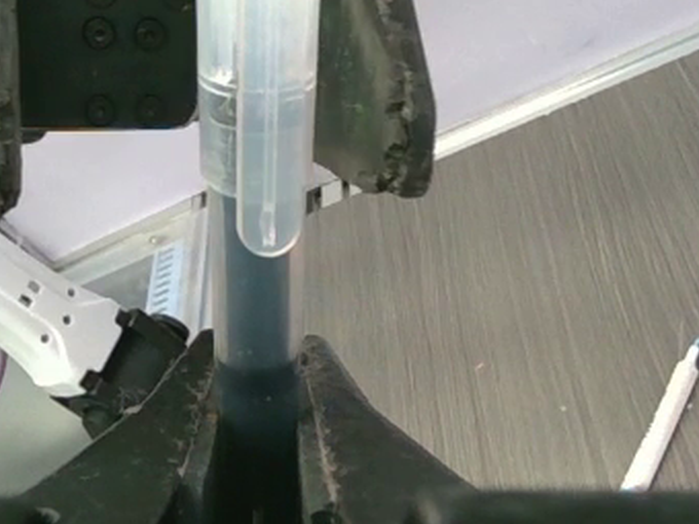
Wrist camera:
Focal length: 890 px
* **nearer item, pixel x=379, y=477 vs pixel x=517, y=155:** pixel x=379, y=477
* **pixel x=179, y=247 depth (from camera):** 87 cm
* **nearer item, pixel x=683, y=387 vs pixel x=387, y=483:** pixel x=387, y=483
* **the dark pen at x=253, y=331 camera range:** 10 cm
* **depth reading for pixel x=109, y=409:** 57 cm
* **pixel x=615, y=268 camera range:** 61 cm
